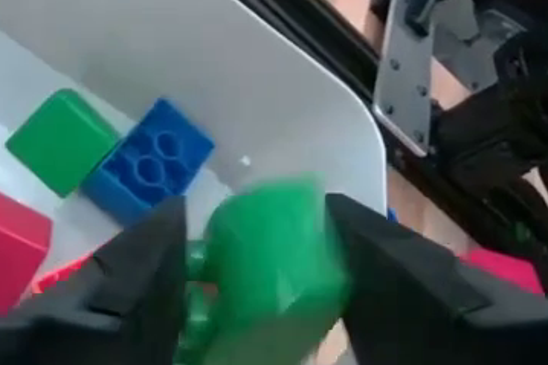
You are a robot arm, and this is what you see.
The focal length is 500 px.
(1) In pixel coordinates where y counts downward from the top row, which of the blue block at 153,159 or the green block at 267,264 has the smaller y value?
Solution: The blue block.
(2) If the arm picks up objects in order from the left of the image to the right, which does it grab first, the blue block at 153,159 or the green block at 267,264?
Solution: The blue block.
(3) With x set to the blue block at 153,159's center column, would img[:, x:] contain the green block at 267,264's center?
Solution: Yes.
